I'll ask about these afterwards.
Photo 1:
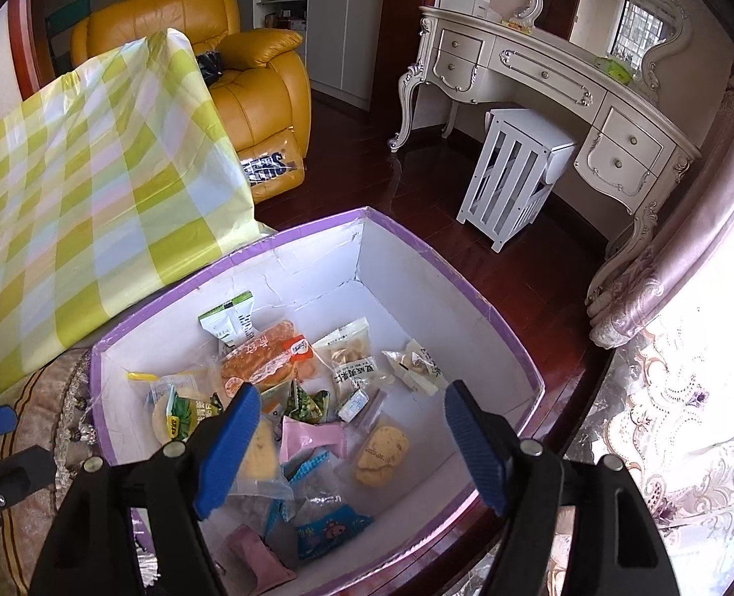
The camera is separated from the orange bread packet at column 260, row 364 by 26.4 centimetres.
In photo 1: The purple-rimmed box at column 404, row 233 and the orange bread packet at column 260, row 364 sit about 18.0 centimetres from each other.
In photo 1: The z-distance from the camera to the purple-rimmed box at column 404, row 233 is 28.6 centimetres.
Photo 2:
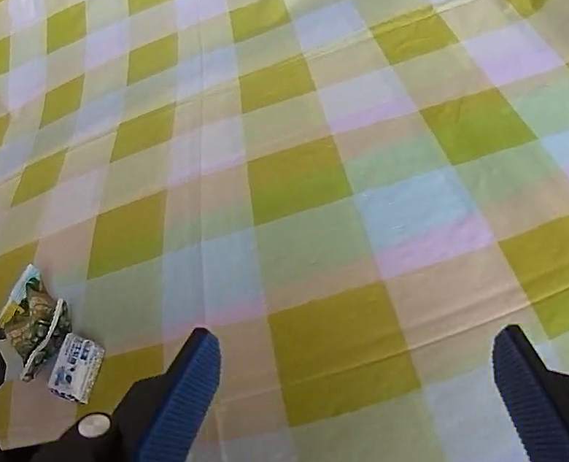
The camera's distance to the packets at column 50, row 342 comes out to 22.3 centimetres.
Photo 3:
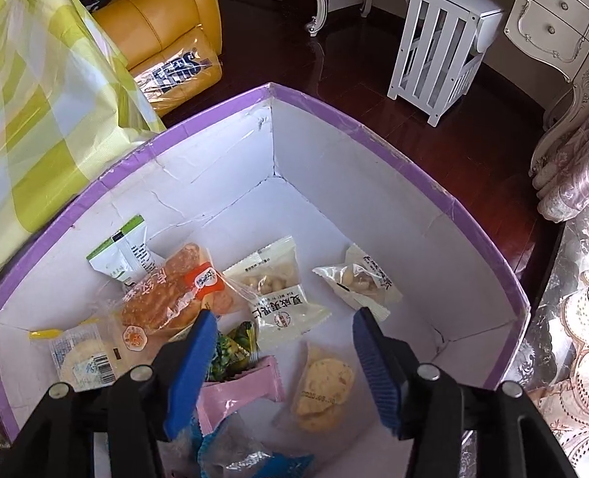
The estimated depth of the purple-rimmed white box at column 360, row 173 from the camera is 20.9 centimetres.
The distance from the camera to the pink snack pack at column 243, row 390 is 18.5 centimetres.
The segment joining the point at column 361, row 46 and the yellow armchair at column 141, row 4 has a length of 99.8 centimetres.
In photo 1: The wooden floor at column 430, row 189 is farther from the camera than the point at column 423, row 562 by 76.1 centimetres.
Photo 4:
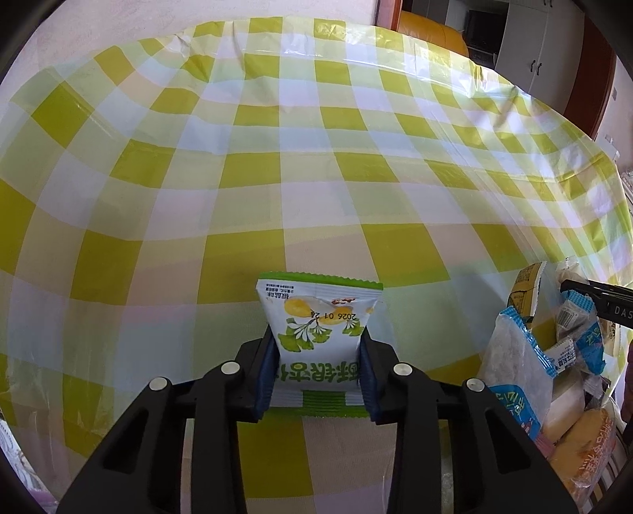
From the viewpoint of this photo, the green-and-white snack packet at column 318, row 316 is 9.2 centimetres away.
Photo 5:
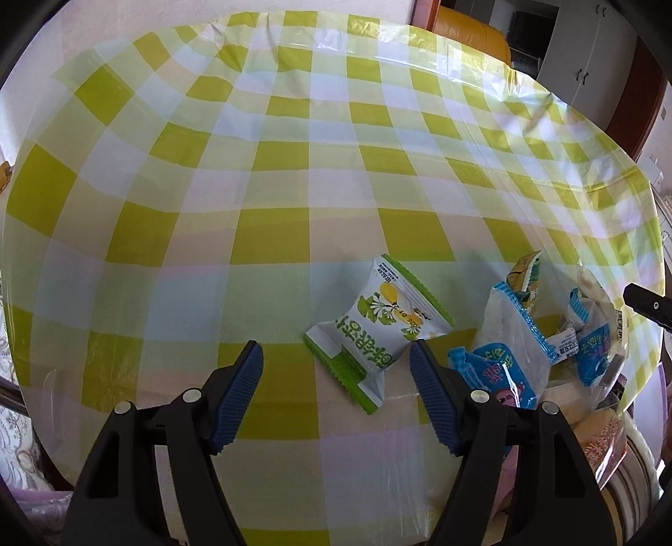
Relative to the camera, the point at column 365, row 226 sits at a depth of 19.9 centimetres.
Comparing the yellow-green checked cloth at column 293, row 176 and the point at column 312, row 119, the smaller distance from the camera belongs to the yellow-green checked cloth at column 293, row 176.
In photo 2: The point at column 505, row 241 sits 19.3 centimetres from the camera.
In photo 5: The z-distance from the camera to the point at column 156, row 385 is 11.8 centimetres.
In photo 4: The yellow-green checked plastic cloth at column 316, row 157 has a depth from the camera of 23.1 centimetres.
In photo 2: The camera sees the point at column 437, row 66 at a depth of 28.6 centimetres.
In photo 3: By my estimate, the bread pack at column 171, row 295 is 20.3 centimetres from the camera.
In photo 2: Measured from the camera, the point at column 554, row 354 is 15.3 centimetres away.
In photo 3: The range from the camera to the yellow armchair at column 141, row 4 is 60.7 centimetres.
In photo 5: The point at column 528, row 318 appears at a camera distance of 13.8 centimetres.
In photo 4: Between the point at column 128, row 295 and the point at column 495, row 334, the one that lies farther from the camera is the point at column 128, row 295.
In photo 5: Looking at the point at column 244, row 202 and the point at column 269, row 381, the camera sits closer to the point at column 269, row 381.
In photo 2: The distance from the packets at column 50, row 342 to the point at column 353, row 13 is 33.5 centimetres.
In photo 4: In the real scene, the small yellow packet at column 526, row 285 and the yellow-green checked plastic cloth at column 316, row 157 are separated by 21.4 centimetres, point to point.
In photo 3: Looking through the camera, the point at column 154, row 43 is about 70.0 centimetres away.
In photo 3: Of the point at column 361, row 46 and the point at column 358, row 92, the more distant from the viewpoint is the point at column 361, row 46.
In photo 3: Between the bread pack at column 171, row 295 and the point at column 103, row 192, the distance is 9.0 centimetres.
